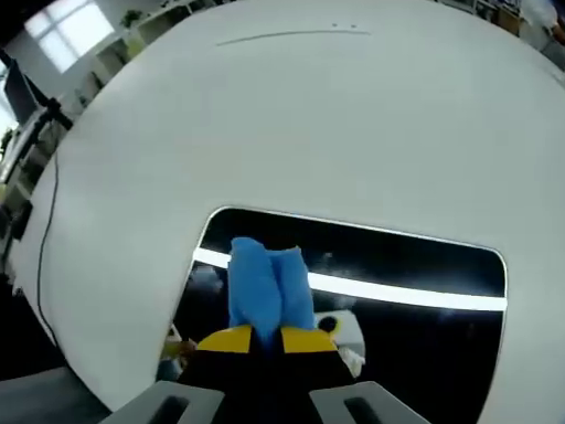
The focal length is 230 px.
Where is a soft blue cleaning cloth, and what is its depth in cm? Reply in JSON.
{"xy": [269, 289], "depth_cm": 11.0}
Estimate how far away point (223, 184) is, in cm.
19.2
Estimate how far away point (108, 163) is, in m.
0.281
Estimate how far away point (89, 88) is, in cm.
314.5
